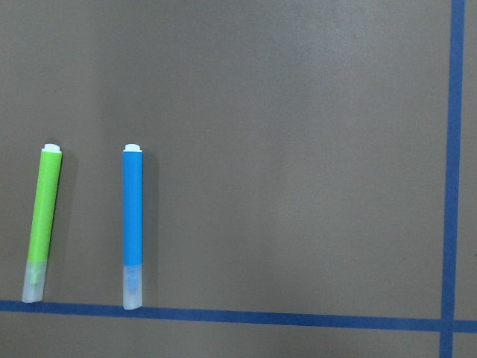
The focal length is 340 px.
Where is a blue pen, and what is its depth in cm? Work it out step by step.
Location: (131, 153)
Edges: (132, 144), (132, 309)
Apparent size = 309 − 144 = 165 px
True size ≈ 13.5 cm
Depth = focal length × true size / apparent size = 340 × 13.5 / 165 = 27.8 cm
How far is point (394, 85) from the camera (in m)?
0.271
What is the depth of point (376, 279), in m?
0.276
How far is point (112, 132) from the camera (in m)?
0.291
